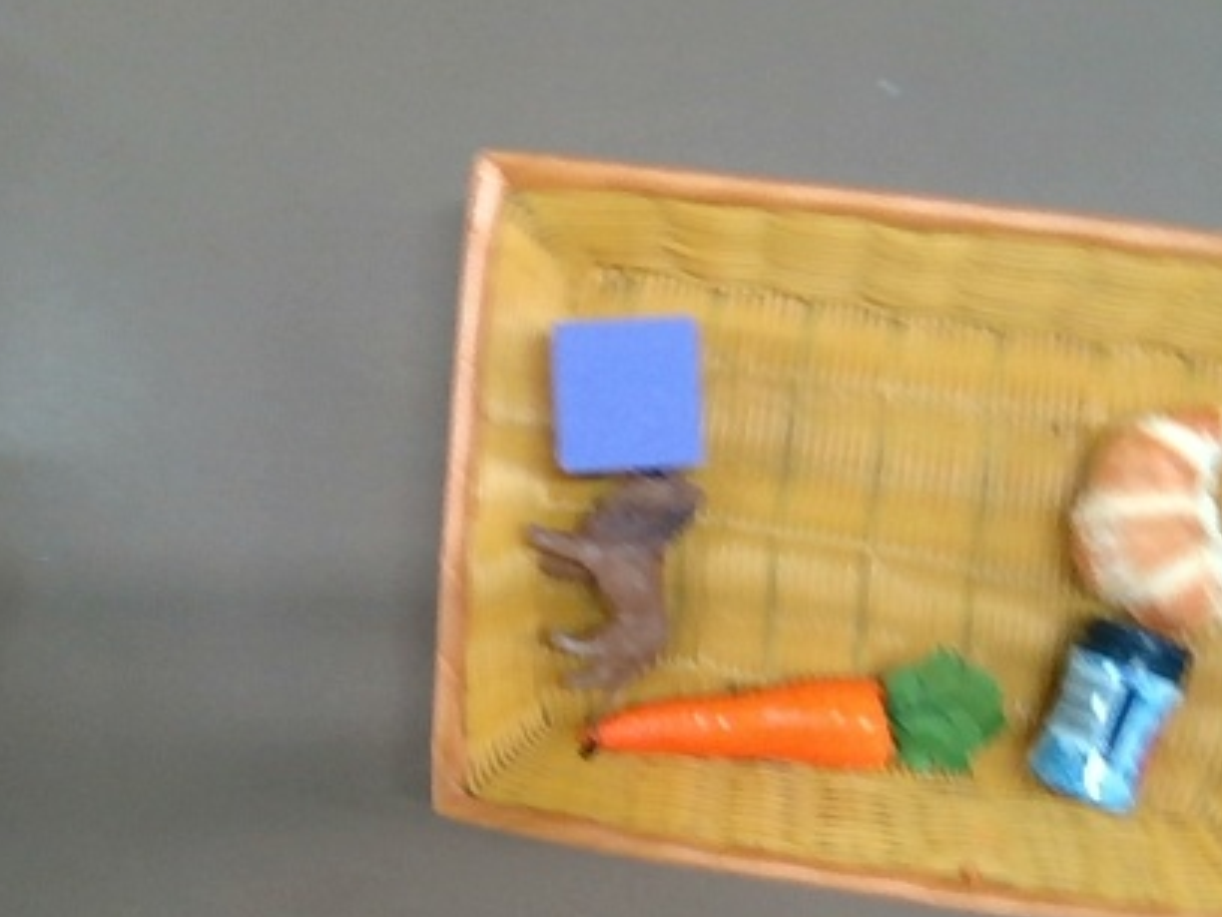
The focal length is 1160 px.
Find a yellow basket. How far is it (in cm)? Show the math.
Position in the image: (917, 370)
Edges: (880, 892), (965, 205)
Apparent size = √((965 - 880)² + (892 - 205)²) = 692 px
Actual size ≈ 28.6 cm
Distance = focal length · actual size / apparent size = 1160 · 28.6 / 692 = 47.9 cm
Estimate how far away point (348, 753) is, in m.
0.568
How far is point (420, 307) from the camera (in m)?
0.544
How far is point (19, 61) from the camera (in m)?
0.547
